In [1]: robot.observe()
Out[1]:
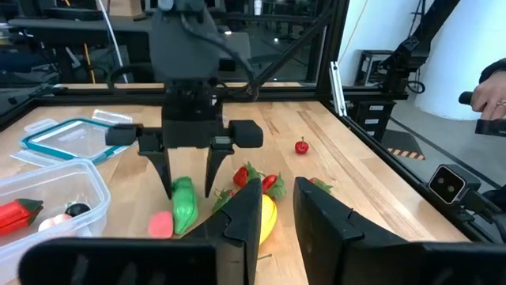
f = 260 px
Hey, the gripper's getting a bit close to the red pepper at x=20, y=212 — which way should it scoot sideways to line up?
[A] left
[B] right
A
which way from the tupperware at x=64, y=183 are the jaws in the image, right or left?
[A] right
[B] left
A
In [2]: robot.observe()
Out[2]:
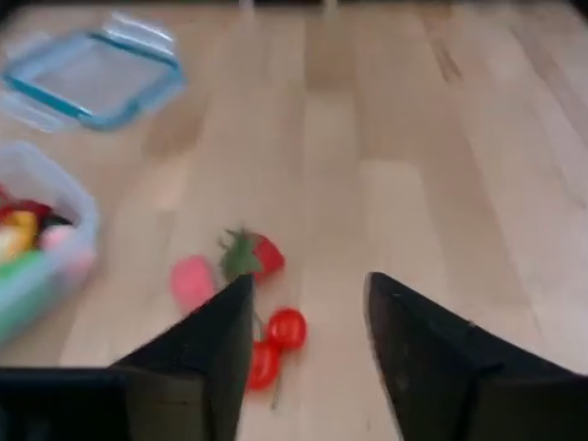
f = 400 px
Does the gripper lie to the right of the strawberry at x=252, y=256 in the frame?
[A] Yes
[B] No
A
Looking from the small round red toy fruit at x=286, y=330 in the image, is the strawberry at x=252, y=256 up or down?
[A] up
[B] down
A
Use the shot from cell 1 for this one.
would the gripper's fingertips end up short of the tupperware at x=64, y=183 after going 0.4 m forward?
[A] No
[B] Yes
A
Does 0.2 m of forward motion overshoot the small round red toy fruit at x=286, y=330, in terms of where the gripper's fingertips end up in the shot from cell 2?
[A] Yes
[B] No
A
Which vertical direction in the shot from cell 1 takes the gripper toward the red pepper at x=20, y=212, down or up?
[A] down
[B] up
A
